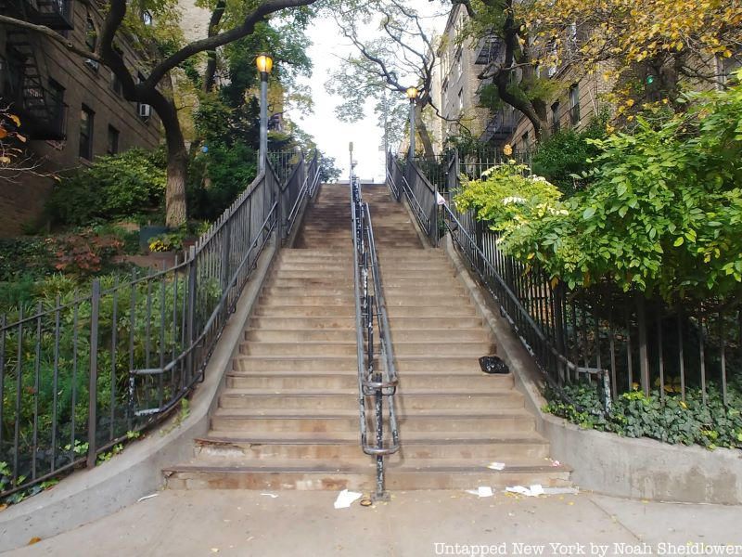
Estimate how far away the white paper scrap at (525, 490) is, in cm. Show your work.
Endpoints: (505, 490), (543, 488)
Physical size ≈ 31.8 cm
Size in the image = √((543 - 505)² + (490 - 488)²) = 38 px
Focal length ≈ 480 px
Depth = focal length · physical size / size in the image = 480 · 31.8 / 38 = 401.7 cm
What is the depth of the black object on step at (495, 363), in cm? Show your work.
Endpoints: (479, 365), (508, 366)
Physical size ≈ 33.1 cm
Size in the image = √((508 - 479)² + (366 - 365)²) = 29 px
Depth = focal length · physical size / size in the image = 480 · 33.1 / 29 = 547.9 cm
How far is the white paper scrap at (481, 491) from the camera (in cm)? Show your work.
Endpoints: (465, 491), (493, 490)
Physical size ≈ 22.7 cm
Size in the image = √((493 - 465)² + (491 - 490)²) = 28 px
Depth = focal length · physical size / size in the image = 480 · 22.7 / 28 = 389.1 cm
